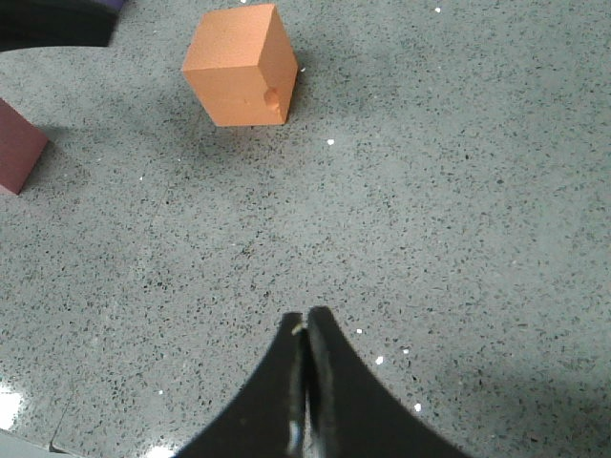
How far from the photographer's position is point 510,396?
23.3 cm

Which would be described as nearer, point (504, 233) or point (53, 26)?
point (53, 26)

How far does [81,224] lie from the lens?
1.231 ft

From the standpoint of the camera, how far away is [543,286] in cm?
25.4

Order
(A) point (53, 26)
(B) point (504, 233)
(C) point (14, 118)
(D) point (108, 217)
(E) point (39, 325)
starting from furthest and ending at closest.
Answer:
(C) point (14, 118) → (D) point (108, 217) → (E) point (39, 325) → (B) point (504, 233) → (A) point (53, 26)

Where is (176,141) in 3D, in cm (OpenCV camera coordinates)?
(-11.1, -6.5, 39.2)

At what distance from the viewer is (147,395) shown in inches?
11.35

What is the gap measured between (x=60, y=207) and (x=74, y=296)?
90mm

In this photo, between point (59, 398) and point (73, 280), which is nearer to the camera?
point (59, 398)

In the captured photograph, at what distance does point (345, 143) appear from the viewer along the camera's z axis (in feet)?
1.119

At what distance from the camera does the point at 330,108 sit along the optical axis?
362mm

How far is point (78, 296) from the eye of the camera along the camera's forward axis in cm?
34.1

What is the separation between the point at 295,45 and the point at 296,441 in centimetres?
38.9

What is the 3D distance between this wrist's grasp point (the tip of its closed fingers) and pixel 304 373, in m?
0.029

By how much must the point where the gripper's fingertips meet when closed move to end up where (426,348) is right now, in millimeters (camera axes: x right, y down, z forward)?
(63, 39, 138)

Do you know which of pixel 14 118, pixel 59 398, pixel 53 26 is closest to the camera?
pixel 53 26

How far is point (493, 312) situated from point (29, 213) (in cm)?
37.0

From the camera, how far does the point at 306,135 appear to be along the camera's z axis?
35.5 centimetres

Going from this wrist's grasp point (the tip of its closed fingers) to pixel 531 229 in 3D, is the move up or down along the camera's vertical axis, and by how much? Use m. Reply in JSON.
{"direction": "up", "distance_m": 0.026}

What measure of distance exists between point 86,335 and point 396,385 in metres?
0.212

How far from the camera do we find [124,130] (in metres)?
0.417

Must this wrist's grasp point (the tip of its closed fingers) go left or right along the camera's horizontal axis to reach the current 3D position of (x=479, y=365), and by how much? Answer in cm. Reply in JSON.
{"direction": "right", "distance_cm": 8.8}

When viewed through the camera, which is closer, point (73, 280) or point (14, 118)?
point (73, 280)

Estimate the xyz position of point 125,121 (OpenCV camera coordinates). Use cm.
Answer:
(-16.5, -8.7, 42.2)

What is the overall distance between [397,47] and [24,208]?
34.0cm

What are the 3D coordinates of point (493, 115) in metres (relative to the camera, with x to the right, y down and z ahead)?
(0.123, -0.069, 0.316)

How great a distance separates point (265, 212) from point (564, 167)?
192mm
